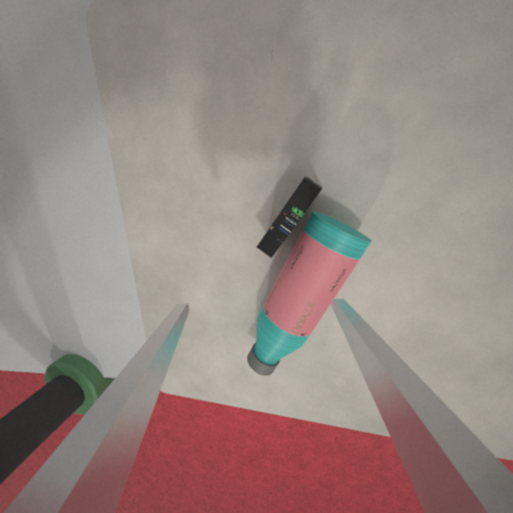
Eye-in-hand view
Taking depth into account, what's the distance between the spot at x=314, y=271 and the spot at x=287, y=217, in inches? ~1.7 inches
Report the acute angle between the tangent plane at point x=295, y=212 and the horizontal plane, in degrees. ~0°
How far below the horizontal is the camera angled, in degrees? ~68°
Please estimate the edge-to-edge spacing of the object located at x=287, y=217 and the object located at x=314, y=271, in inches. ~0.2 inches
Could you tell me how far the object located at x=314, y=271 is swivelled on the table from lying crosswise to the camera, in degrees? ~66°
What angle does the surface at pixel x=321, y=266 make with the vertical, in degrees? ~87°
